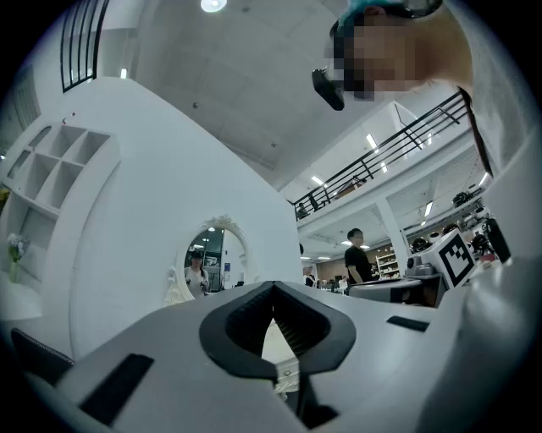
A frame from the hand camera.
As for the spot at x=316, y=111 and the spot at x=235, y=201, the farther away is the spot at x=316, y=111.
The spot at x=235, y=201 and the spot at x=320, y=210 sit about 2.82 m from each other.
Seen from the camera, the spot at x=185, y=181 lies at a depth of 0.89 m.
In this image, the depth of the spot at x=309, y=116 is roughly 3.31 m.
